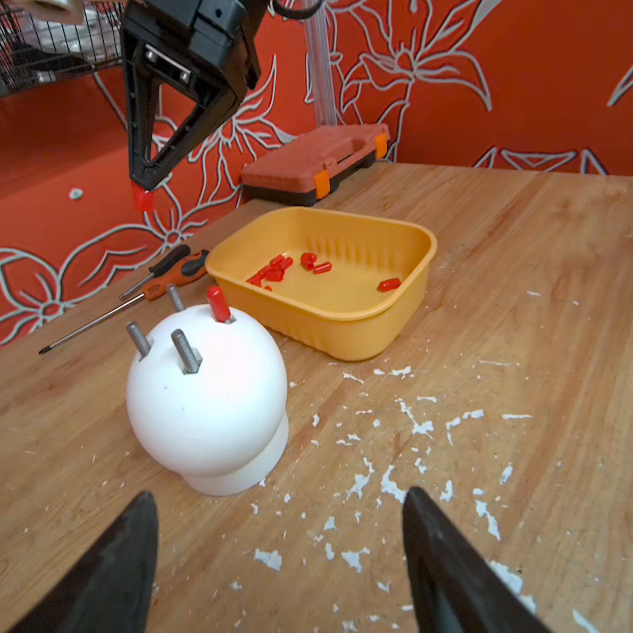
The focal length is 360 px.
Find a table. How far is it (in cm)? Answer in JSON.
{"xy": [587, 272], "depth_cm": 36.3}
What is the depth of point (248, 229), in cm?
48.6
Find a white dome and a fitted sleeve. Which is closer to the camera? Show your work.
White dome: at (207, 402), depth ≈ 22.0 cm
Fitted sleeve: at (217, 304), depth ≈ 24.3 cm
Comparison: 22.0 < 24.3
Closer: white dome
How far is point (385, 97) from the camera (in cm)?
76.1
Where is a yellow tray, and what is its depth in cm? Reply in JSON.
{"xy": [340, 336], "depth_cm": 32.4}
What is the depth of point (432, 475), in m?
0.25
